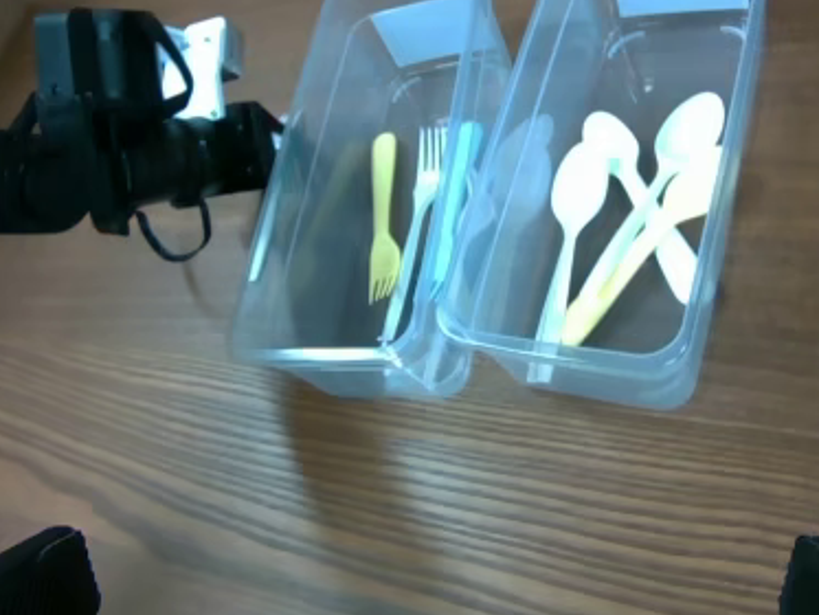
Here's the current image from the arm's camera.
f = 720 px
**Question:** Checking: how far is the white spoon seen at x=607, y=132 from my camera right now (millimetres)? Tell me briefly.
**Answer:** Looks like 487 mm.

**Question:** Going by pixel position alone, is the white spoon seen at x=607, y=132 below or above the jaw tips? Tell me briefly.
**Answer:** In the 2D image, the white spoon seen at x=607, y=132 is above the jaw tips.

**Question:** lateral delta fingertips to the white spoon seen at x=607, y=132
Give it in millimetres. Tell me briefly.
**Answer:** Roughly 113 mm right for the white spoon seen at x=607, y=132.

